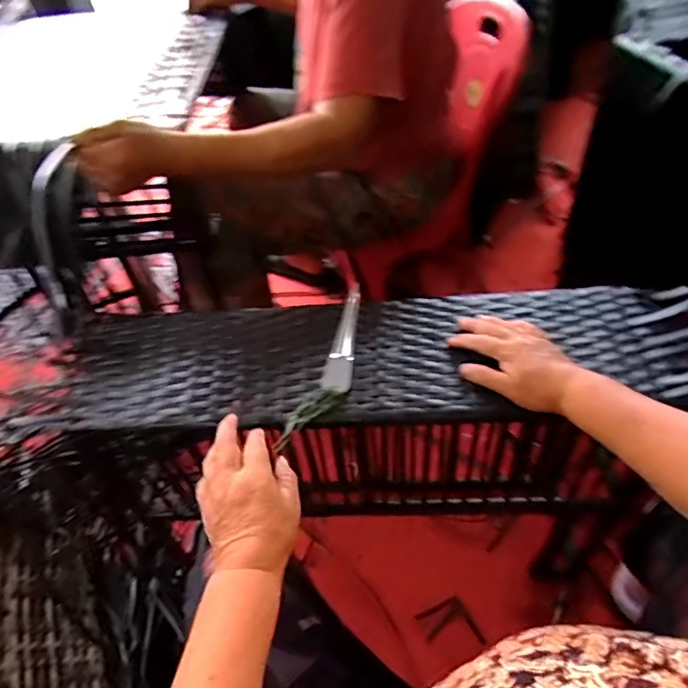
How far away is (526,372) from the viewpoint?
49.7 cm

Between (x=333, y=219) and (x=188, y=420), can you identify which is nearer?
(x=188, y=420)

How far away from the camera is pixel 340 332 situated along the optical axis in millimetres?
599

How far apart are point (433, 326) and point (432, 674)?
558 millimetres

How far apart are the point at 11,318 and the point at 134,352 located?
1.040 meters

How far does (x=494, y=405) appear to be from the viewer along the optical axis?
20.53 inches

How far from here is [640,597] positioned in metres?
0.752

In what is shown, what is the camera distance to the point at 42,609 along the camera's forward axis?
787 mm

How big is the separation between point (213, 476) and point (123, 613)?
0.610m

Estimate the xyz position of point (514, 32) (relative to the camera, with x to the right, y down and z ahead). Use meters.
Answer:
(0.314, -0.574, 0.919)

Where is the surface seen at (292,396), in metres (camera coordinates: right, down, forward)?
(-0.057, 0.058, 0.550)

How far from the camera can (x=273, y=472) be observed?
1.447 ft

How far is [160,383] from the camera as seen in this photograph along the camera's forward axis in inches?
23.26

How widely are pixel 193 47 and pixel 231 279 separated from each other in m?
0.419

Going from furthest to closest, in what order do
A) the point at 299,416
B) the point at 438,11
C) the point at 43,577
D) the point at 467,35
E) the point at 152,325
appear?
1. the point at 467,35
2. the point at 43,577
3. the point at 438,11
4. the point at 152,325
5. the point at 299,416

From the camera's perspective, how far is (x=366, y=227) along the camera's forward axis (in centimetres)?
93.9

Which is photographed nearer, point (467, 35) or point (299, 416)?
point (299, 416)

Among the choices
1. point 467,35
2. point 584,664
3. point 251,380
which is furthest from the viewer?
point 467,35

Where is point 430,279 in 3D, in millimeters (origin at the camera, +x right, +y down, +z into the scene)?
(231, -174, 1342)

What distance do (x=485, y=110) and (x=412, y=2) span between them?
15.53 inches

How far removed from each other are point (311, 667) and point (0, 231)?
0.659 m

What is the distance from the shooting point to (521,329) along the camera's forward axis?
551 mm

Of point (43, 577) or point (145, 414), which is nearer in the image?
point (145, 414)
